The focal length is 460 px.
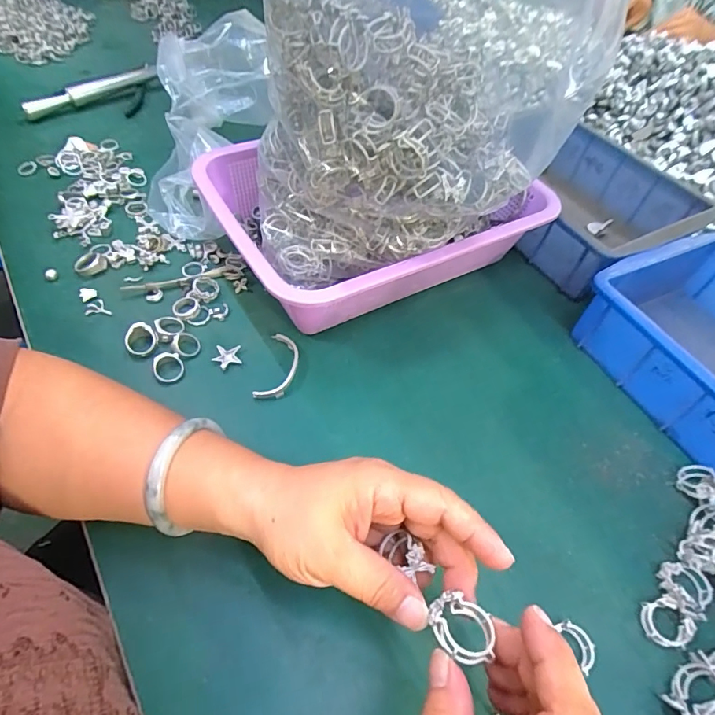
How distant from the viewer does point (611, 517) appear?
34.3 cm

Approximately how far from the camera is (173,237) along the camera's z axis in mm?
456

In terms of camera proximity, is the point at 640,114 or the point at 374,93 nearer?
the point at 374,93

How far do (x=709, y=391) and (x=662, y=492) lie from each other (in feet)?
0.267

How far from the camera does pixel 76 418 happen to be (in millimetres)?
258

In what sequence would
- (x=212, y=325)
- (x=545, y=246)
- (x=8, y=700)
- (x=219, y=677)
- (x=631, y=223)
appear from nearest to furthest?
(x=8, y=700)
(x=219, y=677)
(x=212, y=325)
(x=545, y=246)
(x=631, y=223)

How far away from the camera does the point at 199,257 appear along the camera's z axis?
44.9cm

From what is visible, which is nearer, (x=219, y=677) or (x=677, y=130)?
(x=219, y=677)

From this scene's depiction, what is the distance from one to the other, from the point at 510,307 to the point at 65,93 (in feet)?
1.993

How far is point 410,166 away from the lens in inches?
11.99

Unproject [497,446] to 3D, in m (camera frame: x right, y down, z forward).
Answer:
(0.108, 0.068, 0.366)

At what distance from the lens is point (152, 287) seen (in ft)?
1.364

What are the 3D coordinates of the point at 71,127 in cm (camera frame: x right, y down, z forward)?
(-36.6, -29.6, 56.6)

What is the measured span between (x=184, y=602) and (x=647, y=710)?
0.272 metres

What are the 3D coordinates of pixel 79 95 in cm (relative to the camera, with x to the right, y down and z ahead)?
(-36.2, -34.2, 57.5)

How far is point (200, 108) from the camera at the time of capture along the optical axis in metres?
0.529

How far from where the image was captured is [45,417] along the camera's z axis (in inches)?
10.04

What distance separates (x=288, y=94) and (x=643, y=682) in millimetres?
441

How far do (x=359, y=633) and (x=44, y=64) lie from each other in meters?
0.823

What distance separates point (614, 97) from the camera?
642mm

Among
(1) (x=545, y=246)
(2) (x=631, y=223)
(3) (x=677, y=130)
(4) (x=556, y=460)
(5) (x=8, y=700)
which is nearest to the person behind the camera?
(5) (x=8, y=700)

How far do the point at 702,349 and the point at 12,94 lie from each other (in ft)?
2.871

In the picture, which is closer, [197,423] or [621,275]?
[197,423]
